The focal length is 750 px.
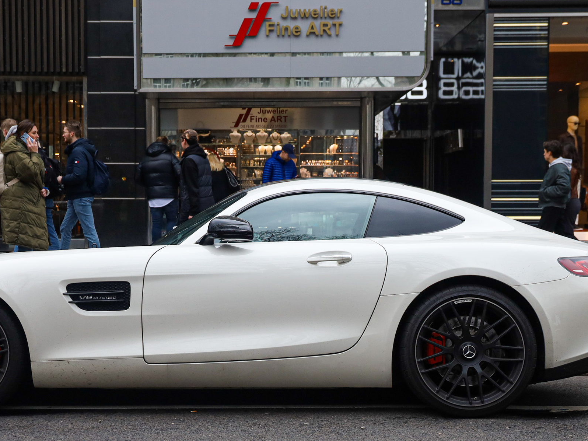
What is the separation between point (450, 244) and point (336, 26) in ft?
26.3

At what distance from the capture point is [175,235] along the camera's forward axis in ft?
15.1

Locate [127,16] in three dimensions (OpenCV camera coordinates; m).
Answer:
(-2.72, -3.34, 12.15)

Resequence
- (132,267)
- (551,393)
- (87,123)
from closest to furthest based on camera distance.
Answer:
1. (132,267)
2. (551,393)
3. (87,123)

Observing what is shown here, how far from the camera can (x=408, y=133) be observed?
1437cm

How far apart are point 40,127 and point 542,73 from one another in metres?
8.32

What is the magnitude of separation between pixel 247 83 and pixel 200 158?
240 cm

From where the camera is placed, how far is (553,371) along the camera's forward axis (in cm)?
435

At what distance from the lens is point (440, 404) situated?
4.29m

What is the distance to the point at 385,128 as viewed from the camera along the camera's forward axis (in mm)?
14280

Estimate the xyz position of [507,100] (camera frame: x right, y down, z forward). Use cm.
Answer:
(349, -198, 1265)

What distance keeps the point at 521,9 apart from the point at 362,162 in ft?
11.6

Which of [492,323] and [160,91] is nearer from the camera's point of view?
[492,323]

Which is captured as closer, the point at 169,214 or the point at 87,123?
the point at 169,214

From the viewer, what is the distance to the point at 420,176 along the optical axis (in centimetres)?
1475

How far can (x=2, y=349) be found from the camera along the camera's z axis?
4.18 meters

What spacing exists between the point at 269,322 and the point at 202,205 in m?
5.89

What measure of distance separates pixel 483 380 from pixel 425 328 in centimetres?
44

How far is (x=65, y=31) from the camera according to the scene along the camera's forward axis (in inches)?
477

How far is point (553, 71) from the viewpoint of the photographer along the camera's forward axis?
13.0 metres

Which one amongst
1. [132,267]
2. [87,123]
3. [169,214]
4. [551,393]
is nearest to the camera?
[132,267]

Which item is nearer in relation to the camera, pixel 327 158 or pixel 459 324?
pixel 459 324

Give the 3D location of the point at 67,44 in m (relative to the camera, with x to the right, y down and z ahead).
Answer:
(-3.71, -2.90, 12.14)
